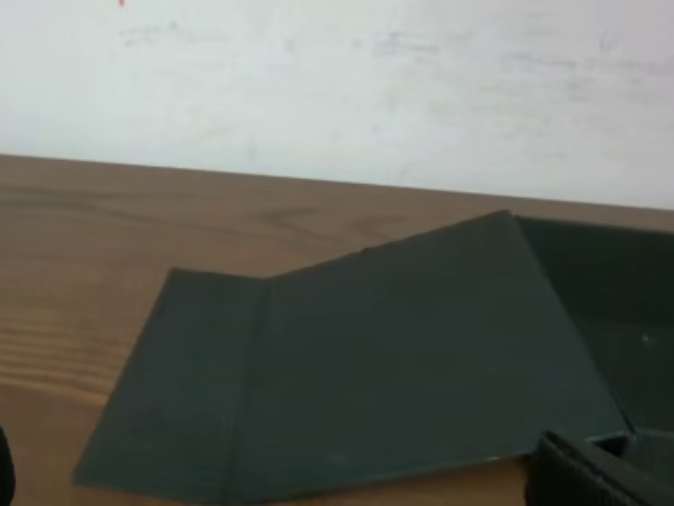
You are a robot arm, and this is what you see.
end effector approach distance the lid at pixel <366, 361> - 20.2 cm
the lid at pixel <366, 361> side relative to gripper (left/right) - right
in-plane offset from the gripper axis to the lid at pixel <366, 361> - 5.9 cm right and 13.0 cm down
